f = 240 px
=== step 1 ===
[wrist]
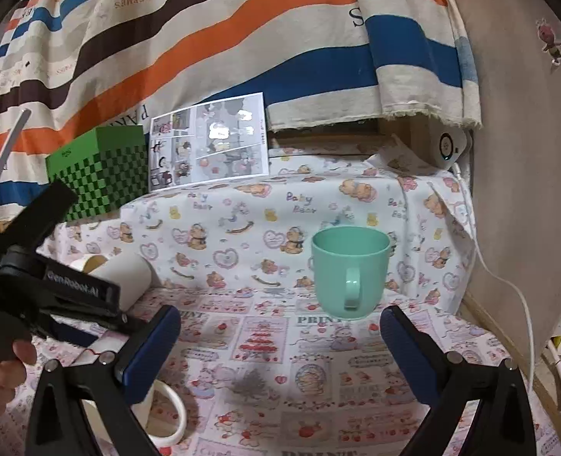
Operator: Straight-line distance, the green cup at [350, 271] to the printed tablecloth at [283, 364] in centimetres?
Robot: 10.9
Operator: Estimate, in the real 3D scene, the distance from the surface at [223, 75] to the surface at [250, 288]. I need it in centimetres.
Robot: 38.0
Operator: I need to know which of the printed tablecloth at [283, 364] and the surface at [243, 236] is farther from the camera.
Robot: surface at [243, 236]
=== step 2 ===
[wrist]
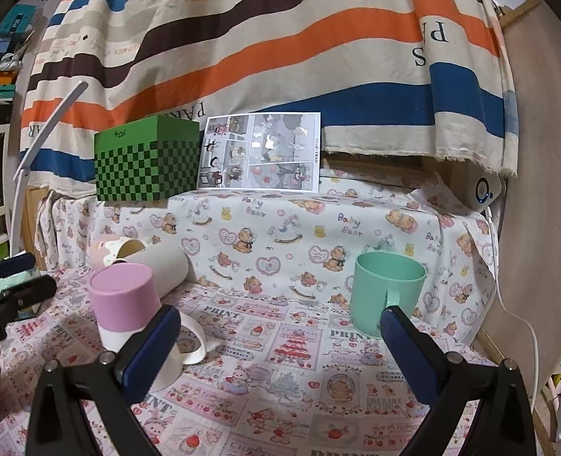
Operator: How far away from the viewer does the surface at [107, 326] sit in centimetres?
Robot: 14.0
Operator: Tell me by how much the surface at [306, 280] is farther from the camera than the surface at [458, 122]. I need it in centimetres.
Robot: 15.3
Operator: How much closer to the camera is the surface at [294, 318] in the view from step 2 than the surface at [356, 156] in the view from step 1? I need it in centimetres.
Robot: 8.0
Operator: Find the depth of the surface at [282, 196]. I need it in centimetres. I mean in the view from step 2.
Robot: 34.8
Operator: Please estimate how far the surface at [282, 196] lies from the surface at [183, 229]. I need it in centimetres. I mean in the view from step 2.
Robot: 16.3
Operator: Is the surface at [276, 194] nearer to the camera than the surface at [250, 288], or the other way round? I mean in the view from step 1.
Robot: surface at [276, 194]
